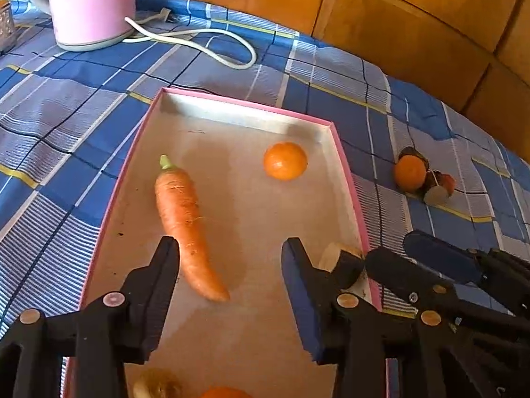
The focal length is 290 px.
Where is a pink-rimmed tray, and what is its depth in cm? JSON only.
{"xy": [341, 166], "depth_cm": 25.6}
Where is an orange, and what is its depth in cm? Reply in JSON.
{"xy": [284, 161], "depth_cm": 24.5}
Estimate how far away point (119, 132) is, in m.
0.271
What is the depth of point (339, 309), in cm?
7.2
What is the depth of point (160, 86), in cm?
33.4
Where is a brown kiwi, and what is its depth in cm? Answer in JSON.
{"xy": [156, 389], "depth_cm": 11.9}
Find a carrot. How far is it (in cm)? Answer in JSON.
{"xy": [184, 221], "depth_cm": 18.5}
